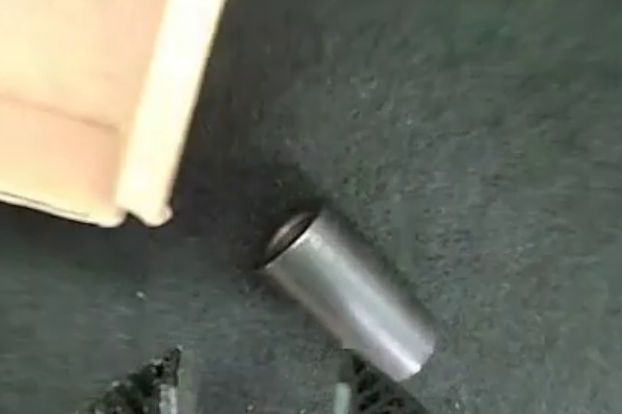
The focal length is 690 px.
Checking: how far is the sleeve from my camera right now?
13.2 centimeters
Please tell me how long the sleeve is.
3.9 centimeters
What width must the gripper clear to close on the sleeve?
1.8 centimeters
